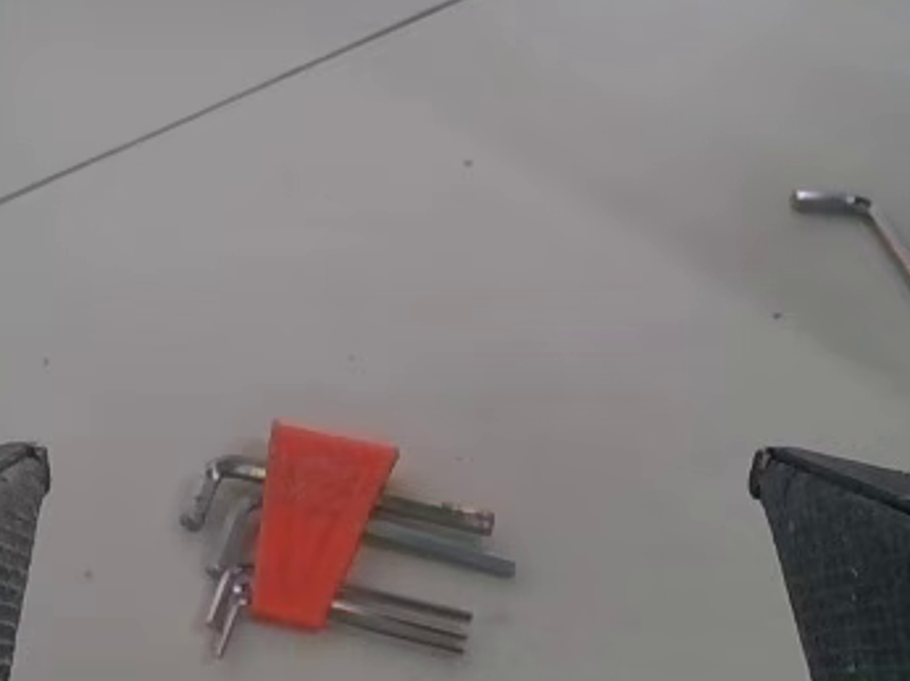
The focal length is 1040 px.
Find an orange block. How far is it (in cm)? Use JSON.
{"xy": [324, 479], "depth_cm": 21.7}
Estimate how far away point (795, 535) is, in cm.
9.8
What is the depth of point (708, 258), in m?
0.30
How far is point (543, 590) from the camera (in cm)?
21.4
